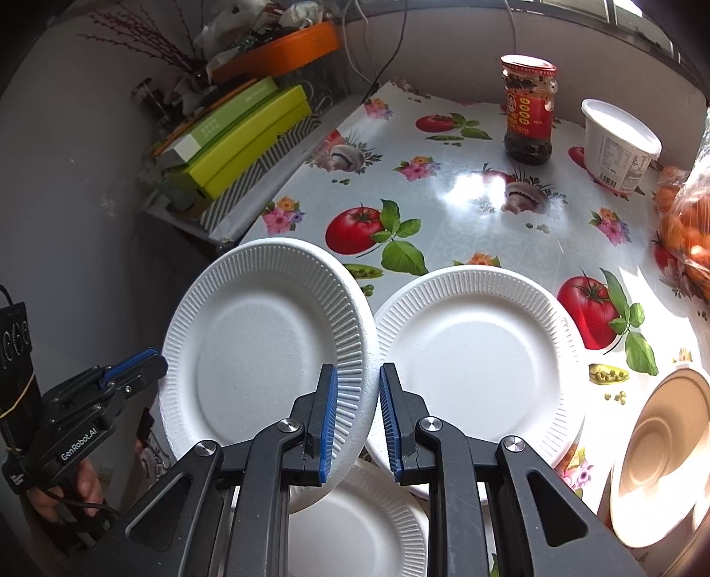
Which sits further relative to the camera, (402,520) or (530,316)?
(530,316)

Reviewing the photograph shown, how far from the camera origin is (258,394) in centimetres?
14.7

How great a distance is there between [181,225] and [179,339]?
1.501ft

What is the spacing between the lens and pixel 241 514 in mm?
42

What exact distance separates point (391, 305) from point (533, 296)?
114 mm

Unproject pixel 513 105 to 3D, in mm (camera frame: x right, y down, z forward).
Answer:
(180, -222, 209)

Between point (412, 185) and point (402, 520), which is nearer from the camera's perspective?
point (402, 520)

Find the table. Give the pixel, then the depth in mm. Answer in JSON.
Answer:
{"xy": [444, 222], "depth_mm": 256}

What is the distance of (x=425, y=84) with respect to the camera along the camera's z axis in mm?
401

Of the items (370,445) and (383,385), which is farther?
(370,445)

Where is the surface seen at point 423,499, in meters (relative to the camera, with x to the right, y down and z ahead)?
(0.047, 0.135, 0.147)

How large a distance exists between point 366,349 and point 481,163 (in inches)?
11.57

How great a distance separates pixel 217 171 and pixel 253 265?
31.1 cm

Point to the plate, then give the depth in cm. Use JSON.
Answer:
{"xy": [479, 355], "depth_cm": 18.2}

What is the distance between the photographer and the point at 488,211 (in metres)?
0.245

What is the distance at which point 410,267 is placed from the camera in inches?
9.60

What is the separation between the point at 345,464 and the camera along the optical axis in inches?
4.37

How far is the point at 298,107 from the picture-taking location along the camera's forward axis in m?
0.422

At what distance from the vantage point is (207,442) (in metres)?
0.066
